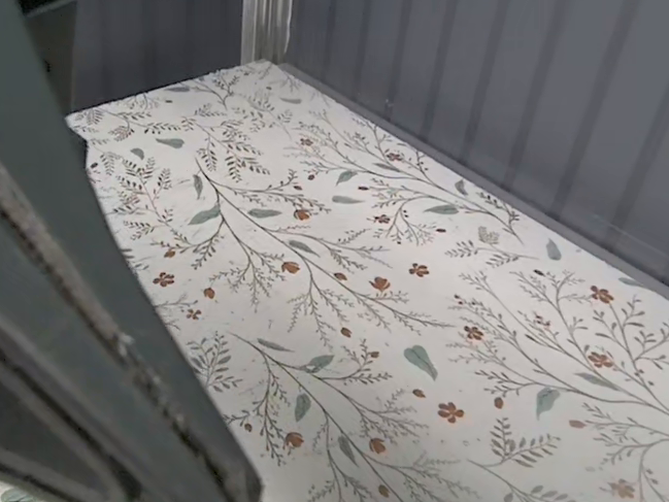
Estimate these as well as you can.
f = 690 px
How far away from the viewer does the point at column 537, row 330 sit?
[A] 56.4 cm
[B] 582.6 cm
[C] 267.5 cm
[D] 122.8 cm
[A]
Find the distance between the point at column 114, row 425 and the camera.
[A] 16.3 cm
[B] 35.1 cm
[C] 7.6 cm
[C]
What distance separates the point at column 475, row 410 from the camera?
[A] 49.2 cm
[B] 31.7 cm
[A]
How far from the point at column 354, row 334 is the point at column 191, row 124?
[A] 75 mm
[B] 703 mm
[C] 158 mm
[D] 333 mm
[D]
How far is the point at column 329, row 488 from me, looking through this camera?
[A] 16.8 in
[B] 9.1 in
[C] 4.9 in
[A]
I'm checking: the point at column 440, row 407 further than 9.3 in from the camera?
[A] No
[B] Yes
[B]
